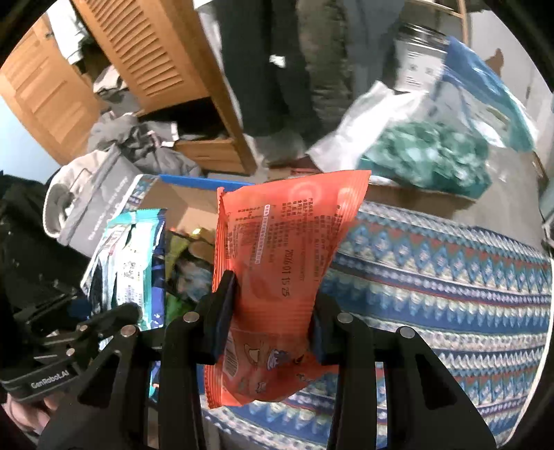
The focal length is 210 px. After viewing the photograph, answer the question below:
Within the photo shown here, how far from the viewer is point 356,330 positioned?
0.07 meters

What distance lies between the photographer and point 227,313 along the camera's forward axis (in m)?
0.09

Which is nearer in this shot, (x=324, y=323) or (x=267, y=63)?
(x=324, y=323)

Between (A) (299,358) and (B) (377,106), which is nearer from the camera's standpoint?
(A) (299,358)

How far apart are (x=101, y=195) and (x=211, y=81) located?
502 mm

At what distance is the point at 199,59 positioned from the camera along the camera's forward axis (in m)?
0.49

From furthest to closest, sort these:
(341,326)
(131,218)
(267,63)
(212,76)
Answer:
(212,76) → (267,63) → (131,218) → (341,326)

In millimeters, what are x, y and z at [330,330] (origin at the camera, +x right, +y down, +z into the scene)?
(24, 41, 74)

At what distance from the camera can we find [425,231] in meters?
0.27

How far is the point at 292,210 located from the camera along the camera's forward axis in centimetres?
11.1

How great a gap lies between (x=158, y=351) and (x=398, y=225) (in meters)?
0.34

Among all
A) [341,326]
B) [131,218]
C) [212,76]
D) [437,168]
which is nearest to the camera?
[341,326]

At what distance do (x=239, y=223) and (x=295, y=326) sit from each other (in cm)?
6.7

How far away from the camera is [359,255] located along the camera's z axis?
0.30 m

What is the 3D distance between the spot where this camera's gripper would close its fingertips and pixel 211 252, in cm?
12.9

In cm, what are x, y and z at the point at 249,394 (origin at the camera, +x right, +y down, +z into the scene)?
(-1.1, 9.9, 9.5)

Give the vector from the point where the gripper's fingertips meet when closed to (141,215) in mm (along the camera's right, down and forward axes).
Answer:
(-106, -44, 25)

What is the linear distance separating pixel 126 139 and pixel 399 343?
1.02 meters

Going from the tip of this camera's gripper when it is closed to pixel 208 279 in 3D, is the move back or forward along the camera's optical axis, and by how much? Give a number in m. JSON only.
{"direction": "forward", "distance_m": 0.089}

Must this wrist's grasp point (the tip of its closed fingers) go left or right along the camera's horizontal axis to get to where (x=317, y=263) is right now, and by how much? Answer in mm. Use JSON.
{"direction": "right", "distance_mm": 21}

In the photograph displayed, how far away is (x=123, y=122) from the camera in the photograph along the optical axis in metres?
0.69

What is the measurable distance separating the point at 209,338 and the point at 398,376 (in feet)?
0.23

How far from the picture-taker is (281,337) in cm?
9.1

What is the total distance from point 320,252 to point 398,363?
61 millimetres

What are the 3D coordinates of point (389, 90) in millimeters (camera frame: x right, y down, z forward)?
(258, -283, 335)

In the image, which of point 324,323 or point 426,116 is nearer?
point 324,323

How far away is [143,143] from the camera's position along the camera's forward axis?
2.667 ft
